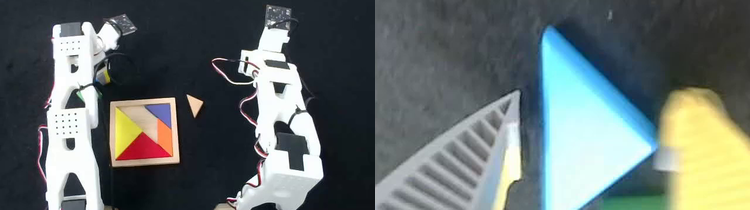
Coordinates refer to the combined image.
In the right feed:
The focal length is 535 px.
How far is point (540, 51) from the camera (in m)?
0.100
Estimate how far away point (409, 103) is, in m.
0.107
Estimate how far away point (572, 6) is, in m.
0.096
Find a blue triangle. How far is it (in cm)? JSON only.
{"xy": [578, 132], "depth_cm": 10.4}
